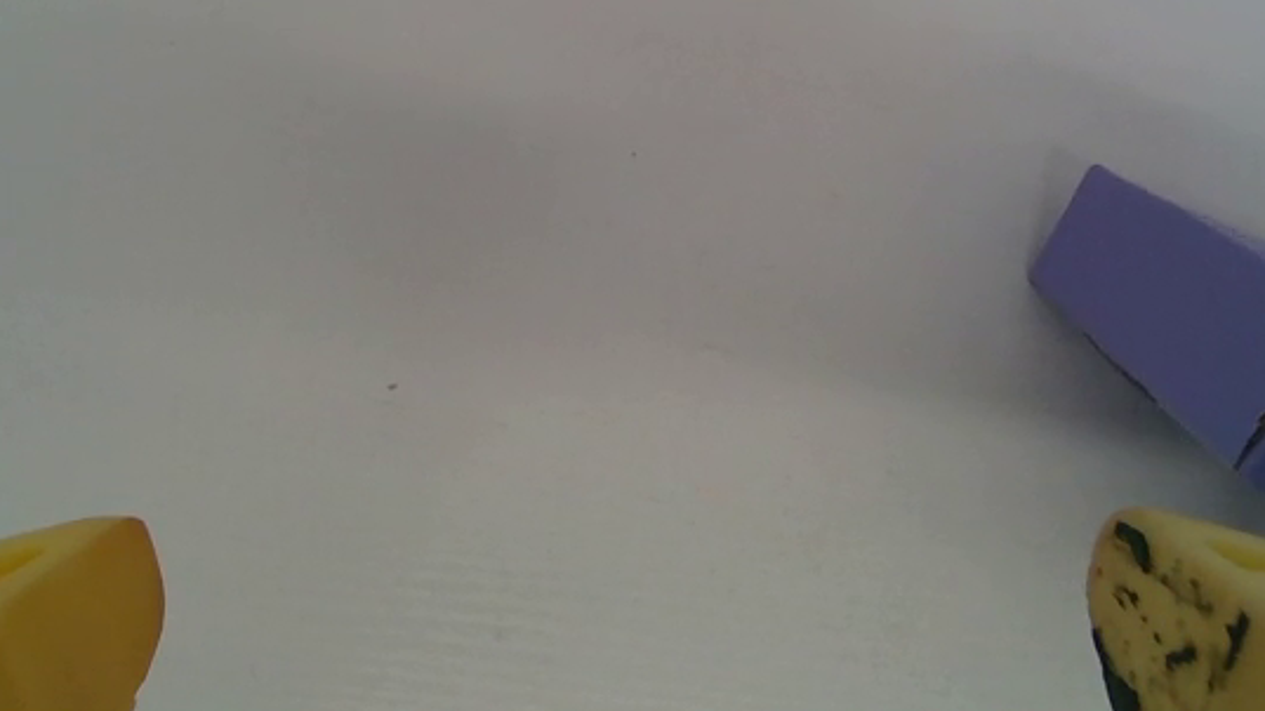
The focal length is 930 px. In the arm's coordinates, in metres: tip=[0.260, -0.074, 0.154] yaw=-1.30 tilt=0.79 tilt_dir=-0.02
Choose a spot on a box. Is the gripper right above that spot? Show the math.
Box: pixel (1244, 335)
Spot straight below the gripper: (464, 524)
Offset right in the picture ~ 0.158 m
Offset up in the picture ~ 0.040 m
Picture right, in the arm's axes = (cos(yaw), sin(yaw)) = (cos(-1.30), sin(-1.30)) = (0.267, -0.964)
Picture up, in the arm's axes = (-sin(yaw), cos(yaw)) = (0.964, 0.267)
Move = offset right * picture right + offset up * picture up = 0.158 * (0.267, -0.964) + 0.040 * (0.964, 0.267) = (0.081, -0.142) m
New position = tip + move = (0.260, -0.074) + (0.081, -0.142) = (0.341, -0.216) m
Length of the move = sqrt(0.081**2 + (-0.142)**2) = 0.163 m
Lined up (within 0.02 m)? 0.163 >= 0.02, so no
